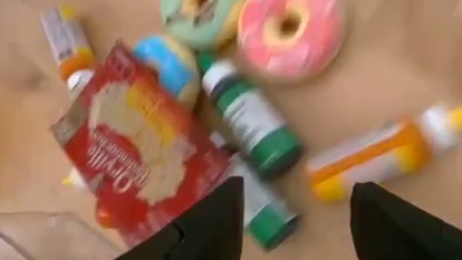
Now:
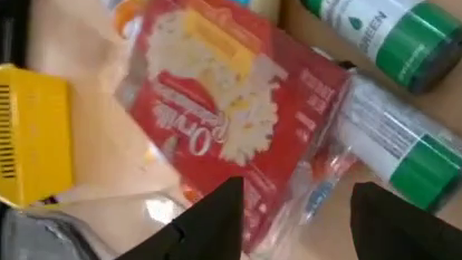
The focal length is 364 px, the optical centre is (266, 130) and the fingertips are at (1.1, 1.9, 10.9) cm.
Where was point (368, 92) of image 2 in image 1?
[243, 171]
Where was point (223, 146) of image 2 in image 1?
[141, 189]
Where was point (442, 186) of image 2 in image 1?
[273, 234]
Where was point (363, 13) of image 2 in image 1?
[248, 124]
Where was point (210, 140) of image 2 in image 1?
[131, 182]
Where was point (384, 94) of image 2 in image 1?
[253, 173]
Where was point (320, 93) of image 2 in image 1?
[214, 168]
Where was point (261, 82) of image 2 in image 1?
[177, 151]
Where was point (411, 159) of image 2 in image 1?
[260, 215]
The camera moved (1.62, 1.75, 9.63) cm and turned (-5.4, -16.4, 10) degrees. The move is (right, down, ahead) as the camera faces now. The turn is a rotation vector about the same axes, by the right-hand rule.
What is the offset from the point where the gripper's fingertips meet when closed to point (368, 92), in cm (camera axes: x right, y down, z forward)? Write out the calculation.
Same point in image 1: (243, 171)
Lens distortion: small
Corrected for the turn = (243, 171) rotated by (5.4, 16.4, -10) degrees = (353, 131)
Parallax in y = 131 - 92 = 39 px
Pixels from centre = 131 - 130 = 1 px
Depth = (focal length · move down - pixels from centre · move ahead) / parallax = (364 · 1.75 - 1 · 9.63) / 39 = (637 - 9.63) / 39 = 627.37 / 39 = 16.1 cm
Right of the camera = (x - centre x) · depth / focal length = (368 - 266) · 16.1 / 364 = 4.5 cm
Down from the camera = (y - centre y) · depth / focal length = (92 - 130) · 16.1 / 364 = -1.7 cm
Offset = (right, down, depth) - fingertips = (4.5, -1.7, 16.1) - (1.1, 1.9, 10.9) = (3.4, -3.6, 5.2) cm
Is that point where the fingertips would close? no
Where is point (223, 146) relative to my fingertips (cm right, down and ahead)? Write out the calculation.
Same point in image 1: (141, 189)
Lens distortion: small
Corrected for the turn = (141, 189) rotated by (5.4, 16.4, -10) degrees = (258, 163)
Parallax in x = 258 - 223 = 35 px
Pixels from centre = 258 - 266 = -8 px
Depth = (focal length · move right - pixels from centre · move ahead) / parallax = (364 · 1.62 - (-8) · 9.63) / 35 = (589.68 - (-77.04)) / 35 = 666.72 / 35 = 19.0 cm
Right of the camera = (x - centre x) · depth / focal length = (223 - 266) · 19.0 / 364 = -2.2 cm
Down from the camera = (y - centre y) · depth / focal length = (146 - 130) · 19.0 / 364 = 0.8 cm
Offset = (right, down, depth) - fingertips = (-2.2, 0.8, 19.0) - (1.1, 1.9, 10.9) = (-3.3, -1.1, 8.1) cm
Is that point where the fingertips would close? no
